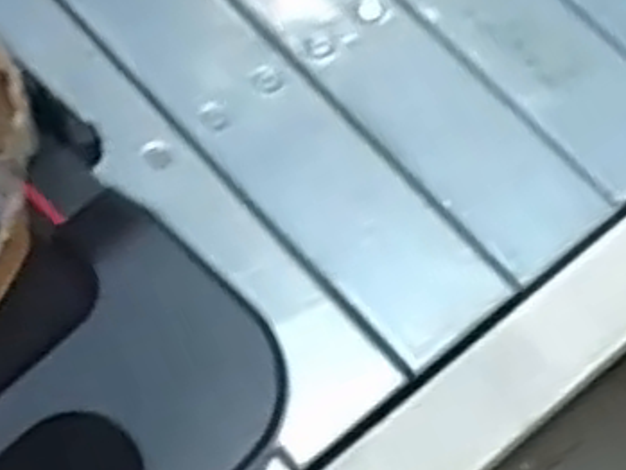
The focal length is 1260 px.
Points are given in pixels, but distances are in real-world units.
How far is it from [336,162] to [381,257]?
2.98 inches

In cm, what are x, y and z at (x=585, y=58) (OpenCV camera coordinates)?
(20.5, -13.4, 98.8)

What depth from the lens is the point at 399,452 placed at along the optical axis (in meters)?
0.82

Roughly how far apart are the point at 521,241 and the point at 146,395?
1.087 ft

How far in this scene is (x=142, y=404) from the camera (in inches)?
26.81

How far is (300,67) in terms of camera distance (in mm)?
934

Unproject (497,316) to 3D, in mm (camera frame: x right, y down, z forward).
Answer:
(124, 55, 874)

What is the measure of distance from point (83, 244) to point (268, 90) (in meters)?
0.24

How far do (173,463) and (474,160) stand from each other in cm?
35.7

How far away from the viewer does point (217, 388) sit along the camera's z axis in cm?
69.1

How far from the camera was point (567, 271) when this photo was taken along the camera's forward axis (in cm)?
90.0

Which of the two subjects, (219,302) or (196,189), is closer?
(219,302)

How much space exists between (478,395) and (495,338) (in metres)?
0.04

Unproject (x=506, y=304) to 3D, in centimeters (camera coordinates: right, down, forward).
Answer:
(13.1, 4.7, 88.0)

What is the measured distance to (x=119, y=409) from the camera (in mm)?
677

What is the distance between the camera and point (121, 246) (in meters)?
0.73

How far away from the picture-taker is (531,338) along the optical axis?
2.855 ft

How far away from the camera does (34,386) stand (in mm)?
683
